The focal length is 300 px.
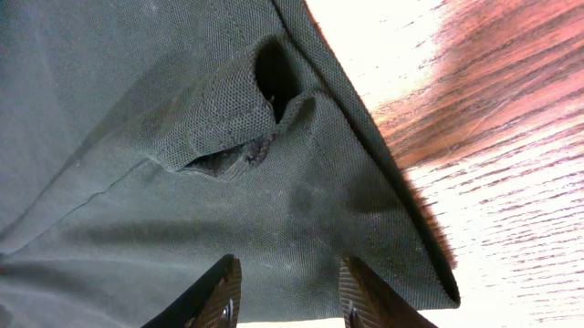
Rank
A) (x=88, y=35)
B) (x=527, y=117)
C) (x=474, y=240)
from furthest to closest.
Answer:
(x=88, y=35) > (x=474, y=240) > (x=527, y=117)

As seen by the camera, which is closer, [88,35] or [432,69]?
[432,69]

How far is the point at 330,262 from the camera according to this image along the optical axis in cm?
13.2

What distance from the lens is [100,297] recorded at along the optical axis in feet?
0.804

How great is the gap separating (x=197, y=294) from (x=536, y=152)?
4.06 inches

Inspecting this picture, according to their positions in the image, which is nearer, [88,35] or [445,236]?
[445,236]

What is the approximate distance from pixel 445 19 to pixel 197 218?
0.136 metres

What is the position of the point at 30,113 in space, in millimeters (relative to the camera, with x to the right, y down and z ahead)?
(-159, -30, 180)

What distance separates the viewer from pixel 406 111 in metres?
0.098

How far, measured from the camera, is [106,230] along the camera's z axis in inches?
7.50

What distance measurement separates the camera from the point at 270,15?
10.0cm

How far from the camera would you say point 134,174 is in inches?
5.77

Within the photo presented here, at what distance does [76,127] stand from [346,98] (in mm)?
156

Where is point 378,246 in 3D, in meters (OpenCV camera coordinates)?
(0.035, 0.033, 0.116)

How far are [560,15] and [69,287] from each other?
1.162 ft

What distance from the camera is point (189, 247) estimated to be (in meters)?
0.161

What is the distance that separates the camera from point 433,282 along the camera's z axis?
0.111 m

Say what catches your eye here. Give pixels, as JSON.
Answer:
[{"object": "pucker", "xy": [265, 87]}]
